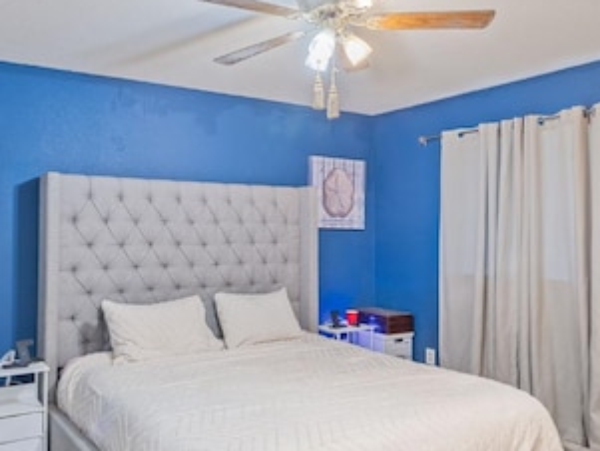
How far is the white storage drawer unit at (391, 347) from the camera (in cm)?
430.9
